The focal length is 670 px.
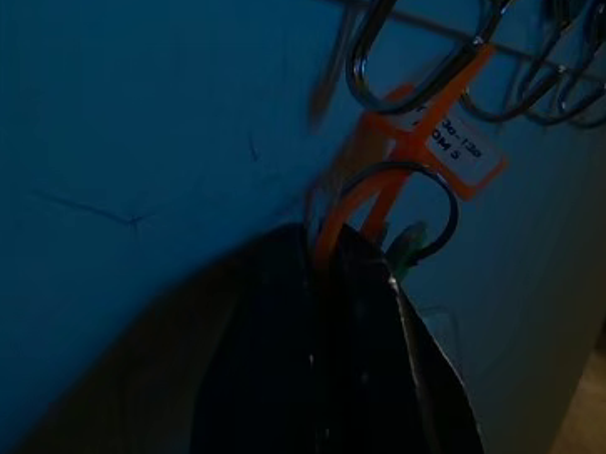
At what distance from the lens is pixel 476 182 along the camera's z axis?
14.3cm

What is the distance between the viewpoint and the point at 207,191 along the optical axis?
0.093 metres

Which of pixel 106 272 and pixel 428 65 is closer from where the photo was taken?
pixel 106 272

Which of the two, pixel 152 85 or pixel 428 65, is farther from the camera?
pixel 428 65

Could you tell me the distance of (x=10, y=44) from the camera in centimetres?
6.2

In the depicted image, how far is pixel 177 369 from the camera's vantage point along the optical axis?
102mm

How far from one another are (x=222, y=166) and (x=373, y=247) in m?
0.026

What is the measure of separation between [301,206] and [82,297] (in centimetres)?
4.0

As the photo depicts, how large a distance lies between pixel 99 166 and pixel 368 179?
0.049 metres

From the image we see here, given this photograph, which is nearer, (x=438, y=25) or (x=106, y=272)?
(x=106, y=272)

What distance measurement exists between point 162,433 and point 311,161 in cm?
4.8

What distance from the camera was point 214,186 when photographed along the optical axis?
0.306 ft

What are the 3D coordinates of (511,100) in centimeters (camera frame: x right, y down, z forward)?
(4.8, -2.9, 15.5)

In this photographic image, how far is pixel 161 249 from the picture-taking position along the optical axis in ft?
0.295

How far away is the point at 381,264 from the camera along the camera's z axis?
9.7 cm

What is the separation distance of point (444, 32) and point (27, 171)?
3.07 inches

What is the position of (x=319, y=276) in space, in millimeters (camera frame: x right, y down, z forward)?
(2, 7, 98)

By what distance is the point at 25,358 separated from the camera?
0.079 metres

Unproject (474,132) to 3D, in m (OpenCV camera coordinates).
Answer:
(0.036, -0.020, 0.142)

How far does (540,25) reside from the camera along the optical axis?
0.493 ft
